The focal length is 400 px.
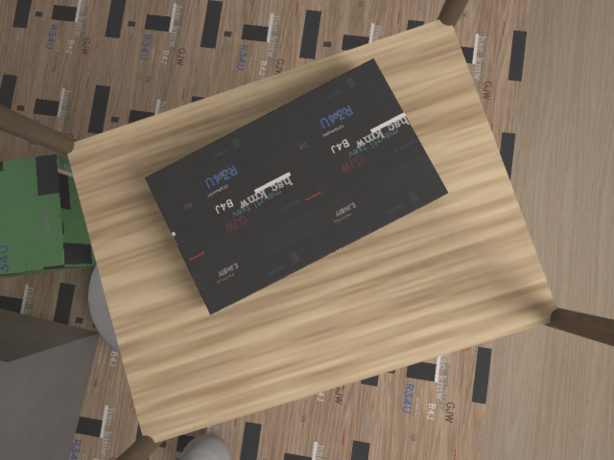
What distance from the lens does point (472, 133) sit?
0.259m

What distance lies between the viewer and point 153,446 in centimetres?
25.5

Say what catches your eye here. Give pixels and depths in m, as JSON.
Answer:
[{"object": "box", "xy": [41, 218], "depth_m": 0.520}]

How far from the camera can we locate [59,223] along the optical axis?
51.8 centimetres

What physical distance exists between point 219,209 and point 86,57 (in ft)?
1.772

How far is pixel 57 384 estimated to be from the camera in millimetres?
512

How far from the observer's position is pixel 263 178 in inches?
9.54

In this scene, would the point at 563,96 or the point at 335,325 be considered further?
the point at 563,96

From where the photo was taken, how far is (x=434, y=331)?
252mm

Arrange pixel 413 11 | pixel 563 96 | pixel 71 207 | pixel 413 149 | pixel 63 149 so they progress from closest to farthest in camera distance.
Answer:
1. pixel 413 149
2. pixel 63 149
3. pixel 71 207
4. pixel 413 11
5. pixel 563 96

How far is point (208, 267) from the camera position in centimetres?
24.0

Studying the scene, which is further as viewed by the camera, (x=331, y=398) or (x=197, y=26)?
(x=197, y=26)

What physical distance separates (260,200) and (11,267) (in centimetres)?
45.4

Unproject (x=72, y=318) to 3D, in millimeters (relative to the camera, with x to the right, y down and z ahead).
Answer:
(-347, 131, 592)

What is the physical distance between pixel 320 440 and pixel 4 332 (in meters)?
0.437

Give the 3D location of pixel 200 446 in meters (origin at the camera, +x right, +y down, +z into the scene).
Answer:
(-0.138, 0.280, 0.517)

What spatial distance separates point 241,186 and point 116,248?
0.325 feet

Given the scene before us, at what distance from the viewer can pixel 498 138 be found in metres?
0.574
